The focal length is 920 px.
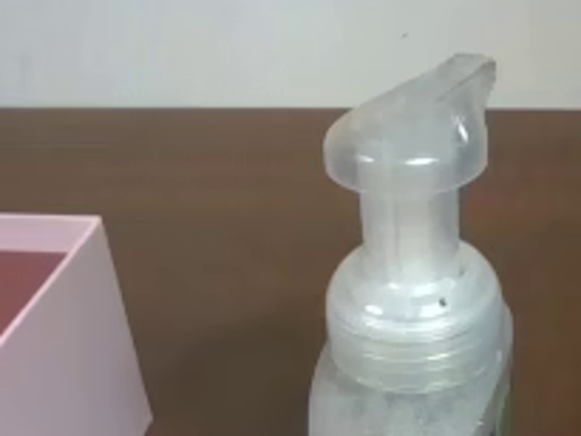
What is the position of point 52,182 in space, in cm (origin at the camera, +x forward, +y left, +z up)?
(58.2, 13.7, 2.1)

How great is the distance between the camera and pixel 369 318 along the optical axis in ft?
0.66

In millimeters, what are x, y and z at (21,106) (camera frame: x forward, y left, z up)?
(694, 184, 79)

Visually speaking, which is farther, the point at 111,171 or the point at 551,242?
the point at 111,171

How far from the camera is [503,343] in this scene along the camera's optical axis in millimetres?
211

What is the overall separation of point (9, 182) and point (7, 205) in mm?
30

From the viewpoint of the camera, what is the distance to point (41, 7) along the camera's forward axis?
2.140 ft

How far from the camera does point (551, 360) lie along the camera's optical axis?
37.5 cm

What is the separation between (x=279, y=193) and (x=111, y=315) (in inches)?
8.08

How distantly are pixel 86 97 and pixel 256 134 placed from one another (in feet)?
0.46

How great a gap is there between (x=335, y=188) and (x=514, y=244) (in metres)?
0.12

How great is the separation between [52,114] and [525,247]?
364mm

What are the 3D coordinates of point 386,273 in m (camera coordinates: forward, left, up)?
(0.199, -0.021, -0.012)

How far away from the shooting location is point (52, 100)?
0.69 meters

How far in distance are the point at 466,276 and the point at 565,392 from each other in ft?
0.59

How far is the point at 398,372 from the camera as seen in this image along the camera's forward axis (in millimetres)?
199

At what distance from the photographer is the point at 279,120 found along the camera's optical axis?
630 millimetres

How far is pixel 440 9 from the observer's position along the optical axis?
0.59 metres

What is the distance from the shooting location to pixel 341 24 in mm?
608
